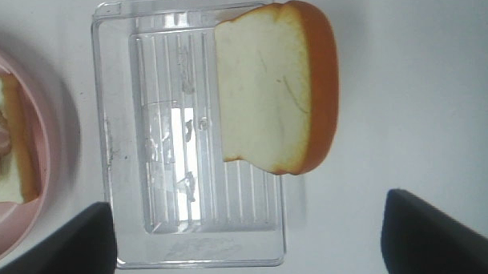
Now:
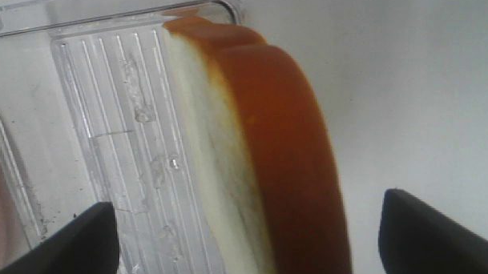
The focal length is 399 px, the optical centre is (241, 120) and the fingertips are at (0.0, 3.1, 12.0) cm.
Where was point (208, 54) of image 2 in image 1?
[279, 6]
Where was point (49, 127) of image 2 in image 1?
[112, 97]
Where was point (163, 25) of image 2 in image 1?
[215, 24]
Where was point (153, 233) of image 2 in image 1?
[176, 179]
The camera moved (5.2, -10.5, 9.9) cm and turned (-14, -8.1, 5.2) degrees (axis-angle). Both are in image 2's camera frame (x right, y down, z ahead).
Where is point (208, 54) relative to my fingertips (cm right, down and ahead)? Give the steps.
Same point in image 1: (279, 6)
Lens distortion: small
With the camera's turn undone = (279, 6) rotated by (14, 8.1, -5.2) degrees = (328, -121)
Parallax in y = -121 - 54 = -175 px
Pixels from centre = -121 - 120 = -241 px
Depth = (focal length * move down - pixels from centre * move ahead) / parallax = (399 * (-10.5) - (-241) * 9.9) / (-175) = (-4189.5 - (-2385.9)) / (-175) = -1803.6 / (-175) = 10.3 cm
Right of the camera = (x - centre x) * depth / focal length = (208 - 241) * 10.3 / 399 = -0.9 cm
Down from the camera = (y - centre y) * depth / focal length = (54 - 120) * 10.3 / 399 = -1.7 cm
From the fingertips = (right, down, depth) - fingertips = (-0.9, -1.7, 10.3) - (0.0, 3.1, 12.0) = (-0.9, -4.8, -1.7) cm
Between the fingers? no
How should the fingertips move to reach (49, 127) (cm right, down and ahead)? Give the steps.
Same point in image 1: (112, 97)
Lens distortion: small
With the camera's turn undone = (112, 97) rotated by (14, 8.1, -5.2) degrees = (162, 8)
Parallax in y = 8 - 127 = -119 px
Pixels from centre = 8 - 120 = -112 px
Depth = (focal length * move down - pixels from centre * move ahead) / parallax = (399 * (-10.5) - (-112) * 9.9) / (-119) = (-4189.5 - (-1108.8)) / (-119) = -3080.7 / (-119) = 25.9 cm
Right of the camera ≈ -12.3 cm
Down from the camera ≈ 0.5 cm
From the fingertips = (right, down, depth) - fingertips = (-12.3, 0.5, 25.9) - (0.0, 3.1, 12.0) = (-12.3, -2.6, 13.9) cm
Between the fingers? no
